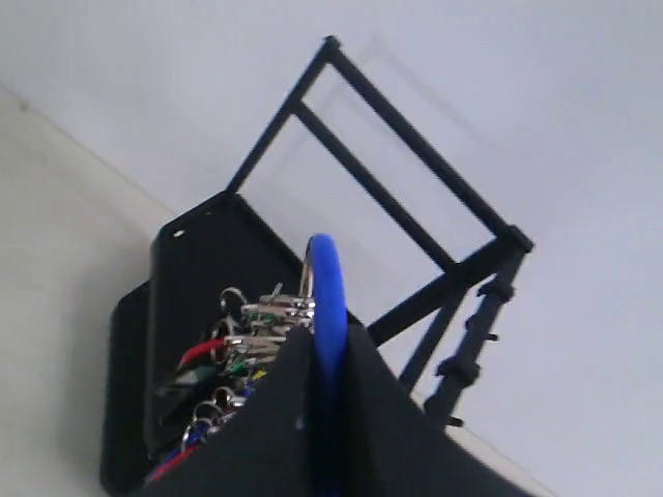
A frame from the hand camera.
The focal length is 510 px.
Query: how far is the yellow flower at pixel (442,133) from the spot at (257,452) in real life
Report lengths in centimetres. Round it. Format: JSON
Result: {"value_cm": null}
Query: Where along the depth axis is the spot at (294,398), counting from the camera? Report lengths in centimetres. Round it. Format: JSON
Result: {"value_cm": 8}
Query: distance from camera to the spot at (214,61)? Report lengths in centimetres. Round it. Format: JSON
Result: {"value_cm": 55}
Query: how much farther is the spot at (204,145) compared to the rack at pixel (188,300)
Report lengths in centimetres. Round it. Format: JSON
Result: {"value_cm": 17}
